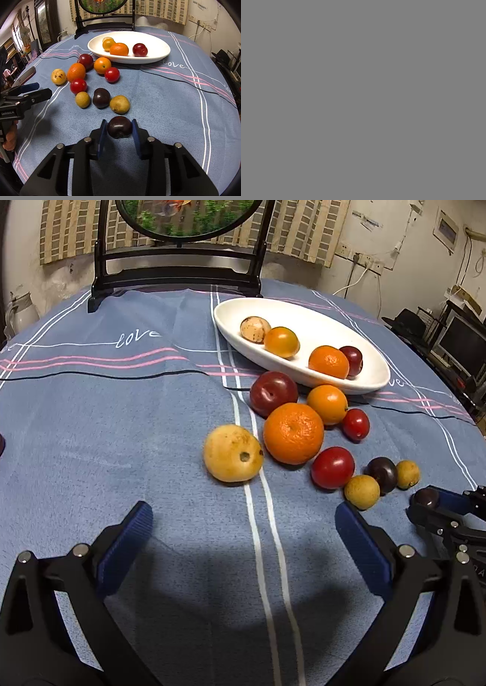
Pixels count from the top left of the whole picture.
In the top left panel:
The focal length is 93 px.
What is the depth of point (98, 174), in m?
0.086
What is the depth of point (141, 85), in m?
0.167
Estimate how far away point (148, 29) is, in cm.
43.4
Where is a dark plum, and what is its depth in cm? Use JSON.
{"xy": [120, 126], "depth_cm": 10.7}
